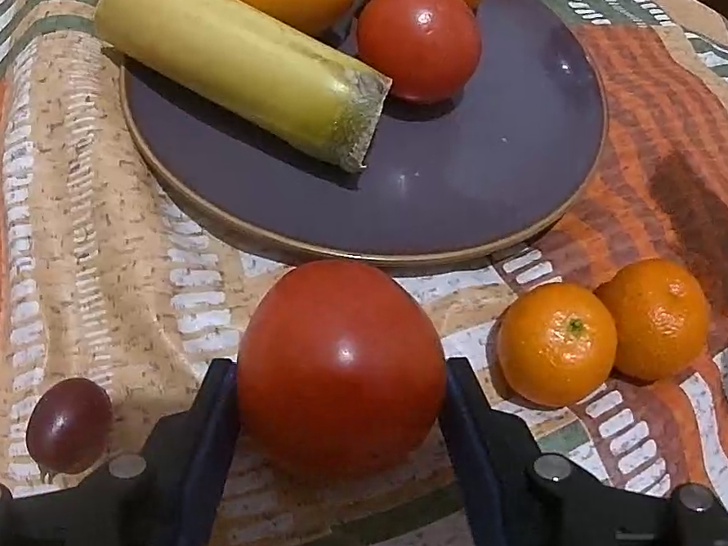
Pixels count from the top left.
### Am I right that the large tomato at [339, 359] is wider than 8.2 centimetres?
No

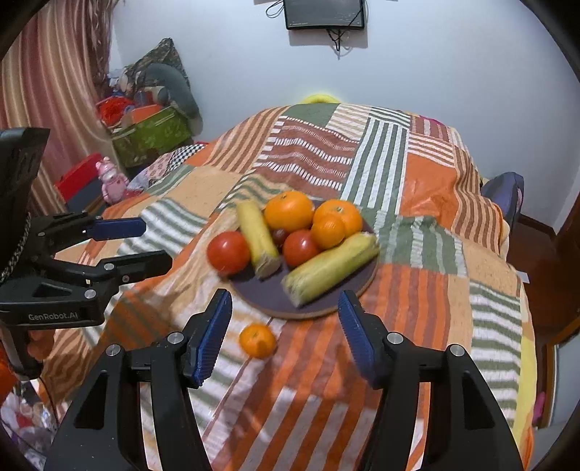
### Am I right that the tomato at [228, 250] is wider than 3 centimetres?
Yes

